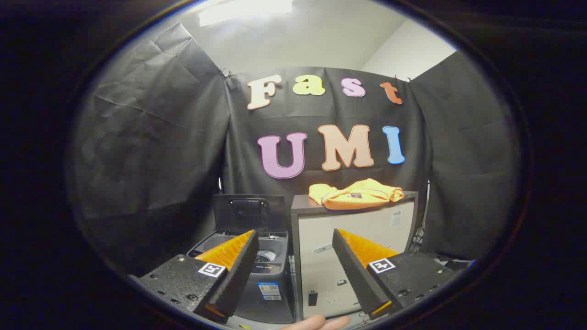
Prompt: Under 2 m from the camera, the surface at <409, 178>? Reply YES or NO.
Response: YES

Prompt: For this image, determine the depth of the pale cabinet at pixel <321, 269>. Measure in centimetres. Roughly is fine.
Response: 33 cm

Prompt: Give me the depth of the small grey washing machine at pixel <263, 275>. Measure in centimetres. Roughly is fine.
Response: 31 cm

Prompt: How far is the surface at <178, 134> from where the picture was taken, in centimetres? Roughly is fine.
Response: 48 cm

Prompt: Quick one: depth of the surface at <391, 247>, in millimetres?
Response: 329 mm

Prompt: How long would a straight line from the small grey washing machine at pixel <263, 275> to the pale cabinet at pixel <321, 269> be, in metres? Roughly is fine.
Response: 0.16 m

